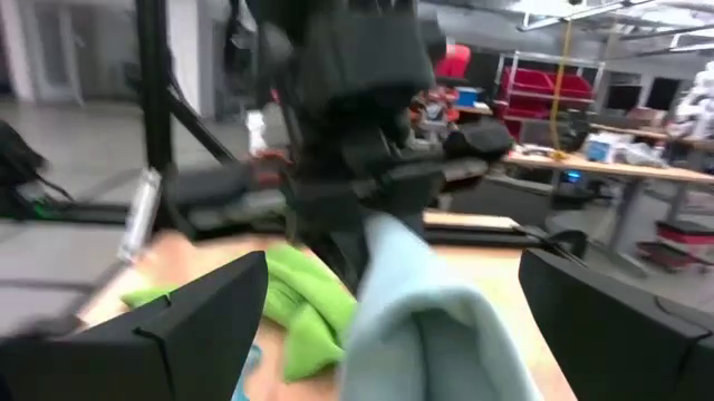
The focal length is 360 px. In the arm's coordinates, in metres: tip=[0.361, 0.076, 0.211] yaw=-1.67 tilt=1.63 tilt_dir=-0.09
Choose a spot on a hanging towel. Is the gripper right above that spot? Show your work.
Hanging towel: at (424, 323)
Going straight down, the gripper lands at: (388, 310)
Offset right in the image ~ 0.014 m
Offset up in the image ~ 0.009 m, after correcting for the viewing angle (in raw pixels, the point is below the landing spot)
Image right, in the arm's axes = (cos(yaw), sin(yaw)) = (cos(-1.67), sin(-1.67)) = (-0.099, -0.995)
Image up, in the arm's axes = (-sin(yaw), cos(yaw)) = (0.995, -0.099)
Move = offset right * image right + offset up * image up = 0.014 * (-0.099, -0.995) + 0.009 * (0.995, -0.099) = (0.008, -0.015) m
Target = tip + move = (0.361, 0.076) + (0.008, -0.015) = (0.369, 0.061) m
Distance to move = sqrt(0.008**2 + (-0.015)**2) = 0.017 m
Lined up (within 0.02 m)? 0.017 < 0.02, so yes
